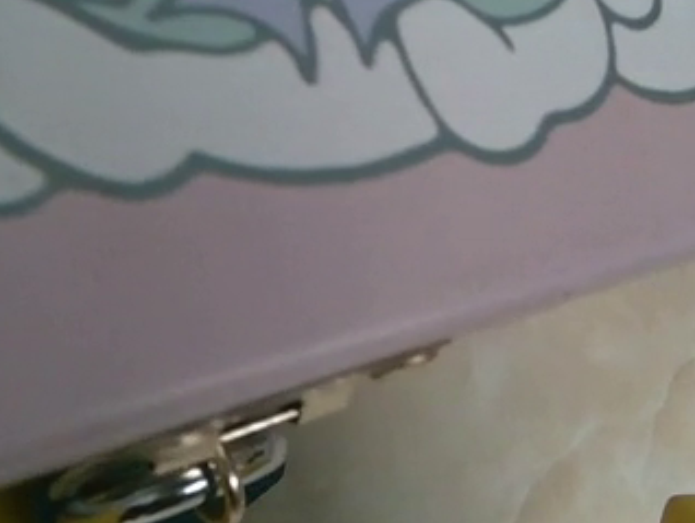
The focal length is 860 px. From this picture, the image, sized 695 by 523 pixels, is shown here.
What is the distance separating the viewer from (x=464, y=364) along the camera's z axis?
0.14 m

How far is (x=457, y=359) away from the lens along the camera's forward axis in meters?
0.14

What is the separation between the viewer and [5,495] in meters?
0.09

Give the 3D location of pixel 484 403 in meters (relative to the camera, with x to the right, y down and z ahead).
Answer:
(0.022, 0.022, 0.137)

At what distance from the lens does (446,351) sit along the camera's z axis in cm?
13.7

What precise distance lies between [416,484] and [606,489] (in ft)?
0.12

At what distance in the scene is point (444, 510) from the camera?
0.421 feet

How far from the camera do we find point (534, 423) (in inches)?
5.54

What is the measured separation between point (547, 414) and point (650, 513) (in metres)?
0.03

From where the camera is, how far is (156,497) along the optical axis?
0.08 m

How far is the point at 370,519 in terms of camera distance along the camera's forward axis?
0.402 feet

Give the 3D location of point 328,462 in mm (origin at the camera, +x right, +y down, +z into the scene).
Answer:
(-3, 28, 122)

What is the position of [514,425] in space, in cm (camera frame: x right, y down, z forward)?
(2.7, 2.6, 13.9)

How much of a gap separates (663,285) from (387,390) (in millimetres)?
66

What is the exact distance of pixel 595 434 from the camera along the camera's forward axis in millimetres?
146
